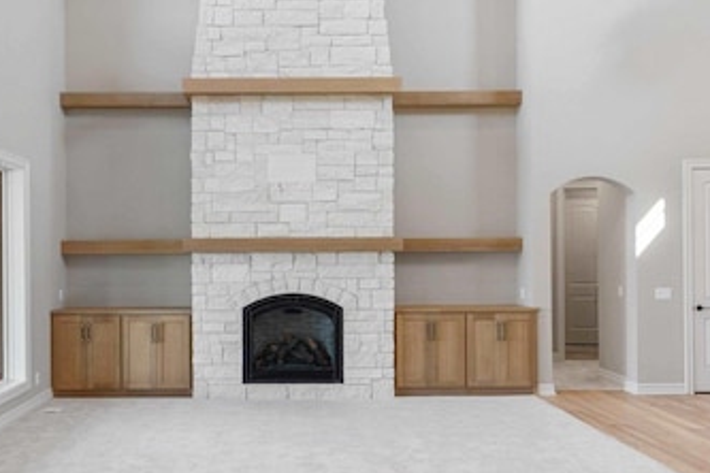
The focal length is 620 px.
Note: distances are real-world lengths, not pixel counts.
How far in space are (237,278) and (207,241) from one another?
0.50 meters

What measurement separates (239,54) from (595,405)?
16.6 ft

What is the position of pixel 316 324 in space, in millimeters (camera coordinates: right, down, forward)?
(-445, 959, 6687)

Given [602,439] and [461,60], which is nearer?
[602,439]

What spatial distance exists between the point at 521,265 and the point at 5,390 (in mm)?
5419

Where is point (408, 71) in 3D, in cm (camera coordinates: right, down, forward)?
(56, -189, 729)

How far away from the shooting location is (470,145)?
24.1 ft

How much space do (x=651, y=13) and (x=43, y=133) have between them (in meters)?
6.56

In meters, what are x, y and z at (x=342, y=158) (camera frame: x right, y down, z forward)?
(-0.17, -0.82, 6.61)

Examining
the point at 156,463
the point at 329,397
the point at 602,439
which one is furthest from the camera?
the point at 329,397

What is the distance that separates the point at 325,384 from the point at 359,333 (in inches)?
25.2

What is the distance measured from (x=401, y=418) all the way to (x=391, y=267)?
1.64 metres

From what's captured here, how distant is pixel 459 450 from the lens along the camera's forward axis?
15.5ft

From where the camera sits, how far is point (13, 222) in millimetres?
5557

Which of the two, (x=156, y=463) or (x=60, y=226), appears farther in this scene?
(x=60, y=226)

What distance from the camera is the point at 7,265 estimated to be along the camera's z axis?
18.1 feet

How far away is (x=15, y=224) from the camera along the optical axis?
556cm

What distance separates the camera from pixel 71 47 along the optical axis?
267 inches

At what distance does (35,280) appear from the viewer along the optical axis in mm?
5788

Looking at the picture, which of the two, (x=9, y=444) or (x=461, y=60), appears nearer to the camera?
(x=9, y=444)

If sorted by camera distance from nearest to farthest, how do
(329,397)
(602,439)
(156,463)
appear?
(156,463) → (602,439) → (329,397)

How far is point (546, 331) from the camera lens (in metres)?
6.94

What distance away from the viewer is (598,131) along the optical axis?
709 centimetres
